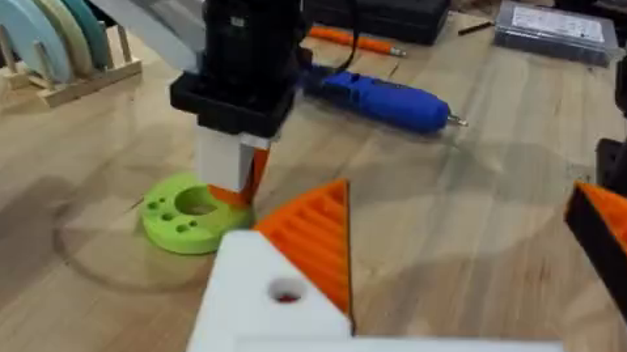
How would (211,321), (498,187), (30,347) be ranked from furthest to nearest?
(498,187) > (30,347) > (211,321)

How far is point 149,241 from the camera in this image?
0.390 m

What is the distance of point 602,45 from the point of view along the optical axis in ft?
2.443

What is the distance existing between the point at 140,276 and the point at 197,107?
0.145 metres

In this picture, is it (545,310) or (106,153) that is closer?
(545,310)

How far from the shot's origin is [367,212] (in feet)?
1.411

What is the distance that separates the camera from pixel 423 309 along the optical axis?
1.135 ft

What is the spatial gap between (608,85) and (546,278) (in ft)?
1.504

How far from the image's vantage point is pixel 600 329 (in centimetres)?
33.7

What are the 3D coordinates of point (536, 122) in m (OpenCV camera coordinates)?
(0.282, -0.068, 0.584)

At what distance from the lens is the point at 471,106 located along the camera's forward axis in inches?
23.86

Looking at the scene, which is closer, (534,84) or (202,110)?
(202,110)

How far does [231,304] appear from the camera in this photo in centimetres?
12.7

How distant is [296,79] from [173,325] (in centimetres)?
18.4

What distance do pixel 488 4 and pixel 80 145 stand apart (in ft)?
2.902

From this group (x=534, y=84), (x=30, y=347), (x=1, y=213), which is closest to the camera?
(x=30, y=347)

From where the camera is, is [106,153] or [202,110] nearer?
[202,110]

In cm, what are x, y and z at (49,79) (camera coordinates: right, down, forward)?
(-28.8, -10.6, 54.4)

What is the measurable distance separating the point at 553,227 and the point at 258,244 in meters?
0.364

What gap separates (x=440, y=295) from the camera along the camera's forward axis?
1.174ft

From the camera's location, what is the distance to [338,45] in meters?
0.744

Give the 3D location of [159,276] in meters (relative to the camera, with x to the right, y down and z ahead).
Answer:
(-0.113, 0.074, 0.361)

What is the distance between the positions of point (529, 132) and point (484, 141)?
0.227ft
